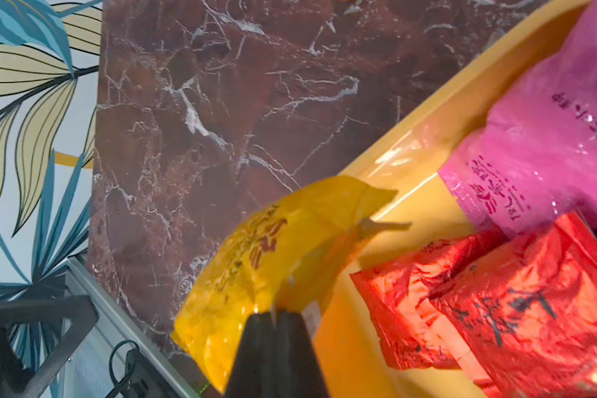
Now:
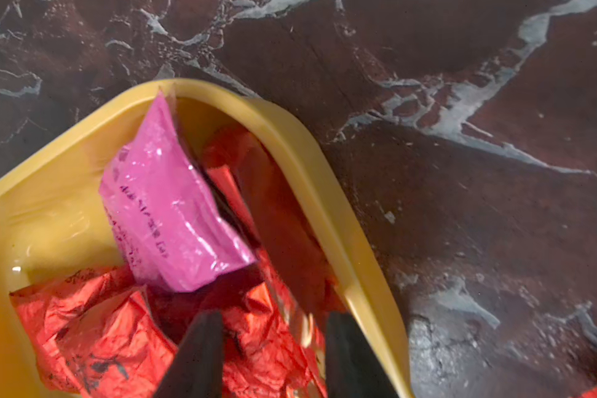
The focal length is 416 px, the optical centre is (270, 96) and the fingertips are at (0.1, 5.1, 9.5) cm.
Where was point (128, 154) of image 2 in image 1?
[560, 60]
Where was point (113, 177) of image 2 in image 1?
[533, 95]
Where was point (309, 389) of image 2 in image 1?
out of view
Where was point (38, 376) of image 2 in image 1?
[385, 360]
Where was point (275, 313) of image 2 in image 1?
out of view
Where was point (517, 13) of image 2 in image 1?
out of view
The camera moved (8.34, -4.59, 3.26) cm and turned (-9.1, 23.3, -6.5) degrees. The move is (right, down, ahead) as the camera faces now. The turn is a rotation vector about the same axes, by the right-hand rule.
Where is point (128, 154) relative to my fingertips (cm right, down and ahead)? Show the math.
Same point in image 1: (560, 60)
Lens distortion: small
With the camera's turn undone = (560, 60) rotated by (9.1, -23.3, 6.5) degrees = (363, 23)
Disparity in x = 363 - 128 = 235 px
Pixels from centre = 363 - 270 = 93 px
Depth = (focal length × move right - pixels from centre × move ahead) / disparity = (416 × 8.34 - 93 × 3.26) / 235 = (3469.44 - 303.18) / 235 = 3166.26 / 235 = 13.5 cm
Right of the camera ≈ -4.6 cm
Down from the camera ≈ 1.7 cm
Offset = (right, down, depth) - fingertips = (-4.6, 1.7, 13.5) - (0.1, 5.1, 9.5) = (-4.7, -3.4, 4.0) cm
Between the fingers? no
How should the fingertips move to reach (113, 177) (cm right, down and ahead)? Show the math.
Same point in image 1: (533, 95)
Lens distortion: small
With the camera's turn undone = (533, 95) rotated by (9.1, -23.3, 6.5) degrees = (339, 50)
Disparity in x = 339 - 113 = 226 px
Pixels from centre = 339 - 270 = 69 px
Depth = (focal length × move right - pixels from centre × move ahead) / disparity = (416 × 8.34 - 69 × 3.26) / 226 = (3469.44 - 224.94) / 226 = 3244.5 / 226 = 14.4 cm
Right of the camera ≈ -5.4 cm
Down from the camera ≈ 2.6 cm
Offset = (right, down, depth) - fingertips = (-5.4, 2.6, 14.4) - (0.1, 5.1, 9.5) = (-5.5, -2.5, 4.9) cm
Between the fingers? no
